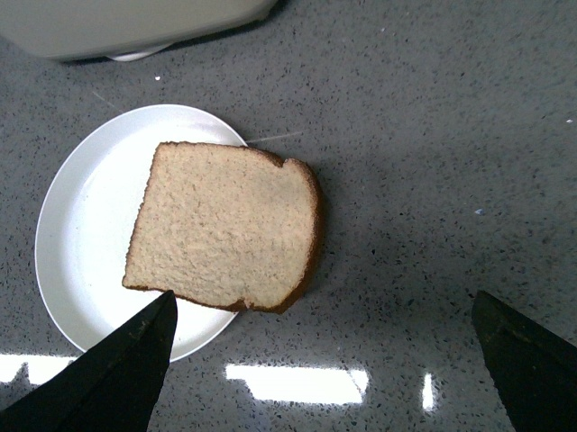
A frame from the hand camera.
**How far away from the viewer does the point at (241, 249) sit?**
Approximately 0.22 metres.

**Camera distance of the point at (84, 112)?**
Somewhere near 0.31 metres.

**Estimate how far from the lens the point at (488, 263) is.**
0.21 metres, roughly.

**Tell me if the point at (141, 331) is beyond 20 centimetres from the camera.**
Nope

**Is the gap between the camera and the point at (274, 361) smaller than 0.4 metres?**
Yep

